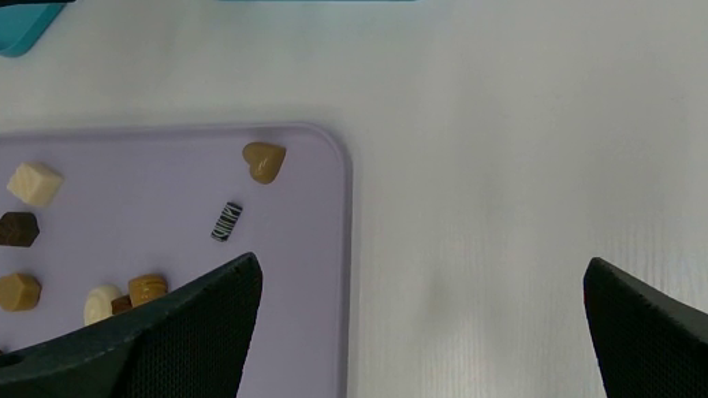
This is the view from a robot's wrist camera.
1. Would cropping away the right half of this picture keep the cream cube located at column 34, row 183 in view?
yes
2. Would the right arm have the shorter reach to the cream cube located at column 34, row 183, if arms stood at the photo's left and right edges?
no
